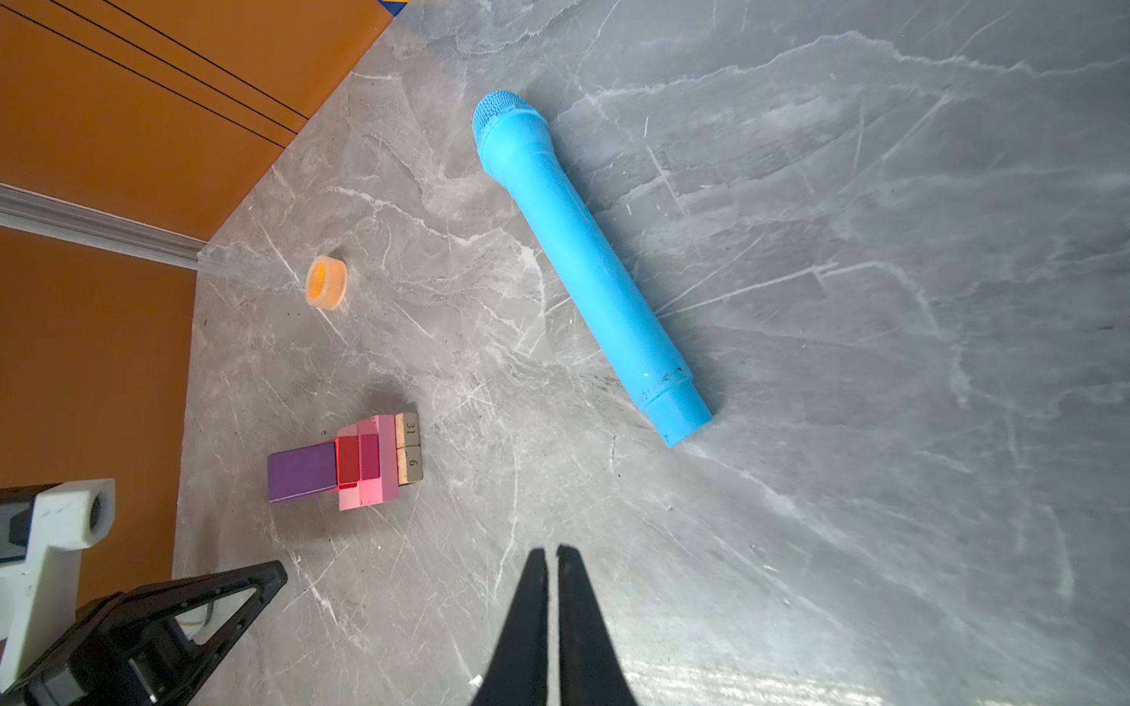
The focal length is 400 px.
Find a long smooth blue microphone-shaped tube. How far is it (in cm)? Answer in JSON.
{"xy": [512, 128], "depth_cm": 24.1}
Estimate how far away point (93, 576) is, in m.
0.55
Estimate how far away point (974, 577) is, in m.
0.14
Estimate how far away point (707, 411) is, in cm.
18.1
